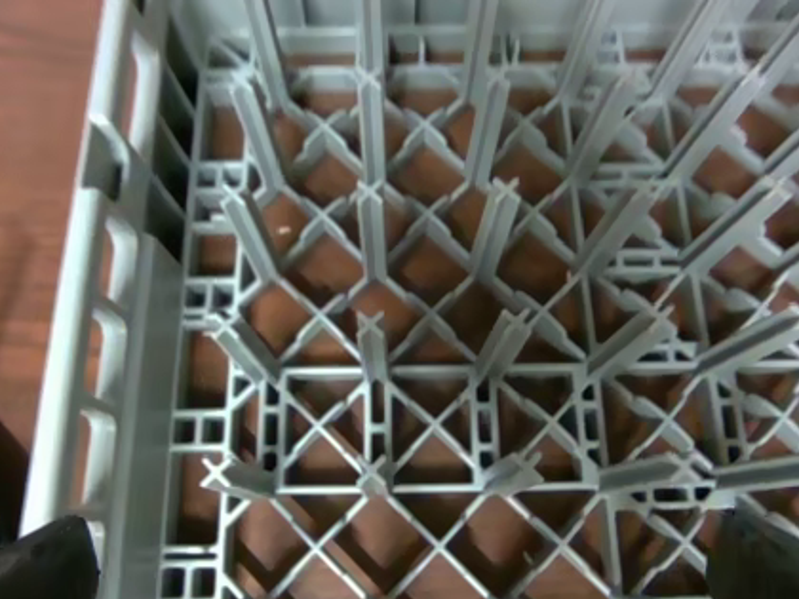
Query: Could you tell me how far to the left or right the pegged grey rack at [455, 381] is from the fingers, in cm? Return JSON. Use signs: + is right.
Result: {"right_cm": 2.9}
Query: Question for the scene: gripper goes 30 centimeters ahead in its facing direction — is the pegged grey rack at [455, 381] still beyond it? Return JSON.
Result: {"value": false}
